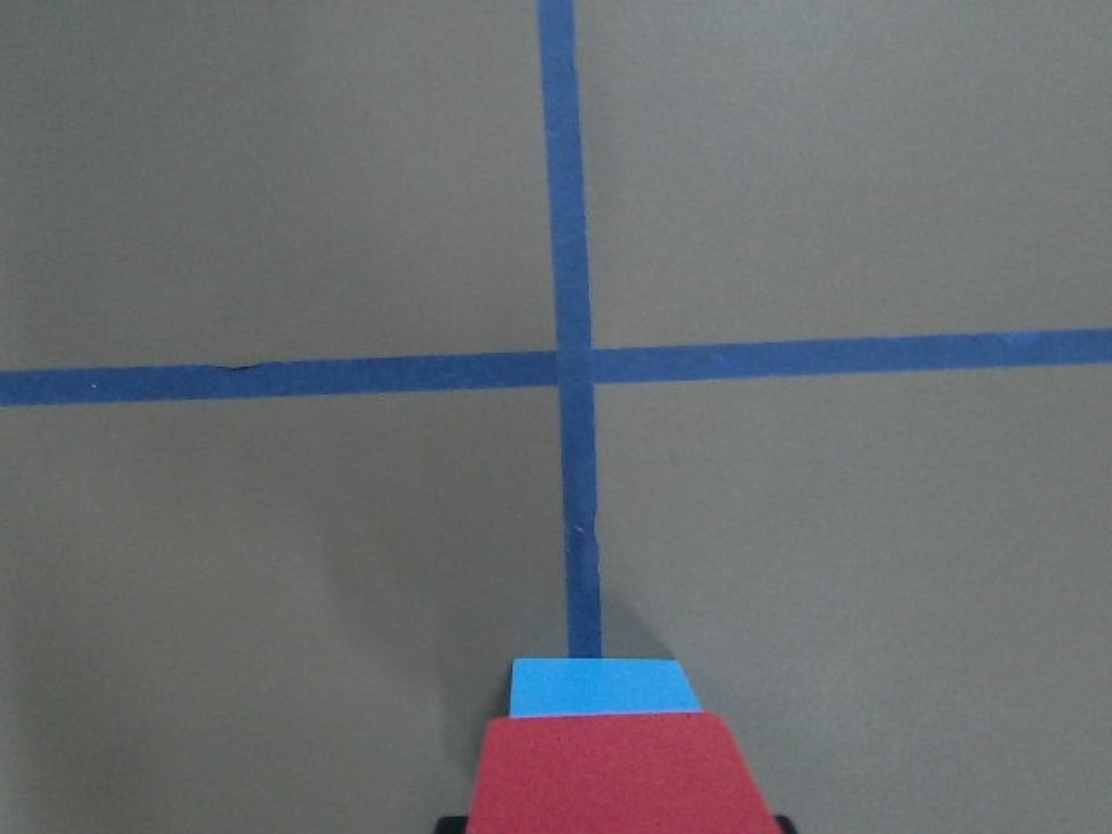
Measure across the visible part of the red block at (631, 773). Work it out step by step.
Real span ~ 4.9 cm
Edges: (478, 773), (749, 773)
Span in pixels = 749 - 478 = 271 px
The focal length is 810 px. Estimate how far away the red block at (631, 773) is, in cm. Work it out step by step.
Depth = focal length * real span / span in pixels = 810 * 4.9 / 271 = 14.6 cm
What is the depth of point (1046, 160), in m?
0.227
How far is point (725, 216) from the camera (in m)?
0.228
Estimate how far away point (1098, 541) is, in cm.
23.5
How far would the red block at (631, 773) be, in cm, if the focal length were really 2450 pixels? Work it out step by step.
Depth = focal length * real span / span in pixels = 2450 * 4.9 / 271 = 44.3 cm
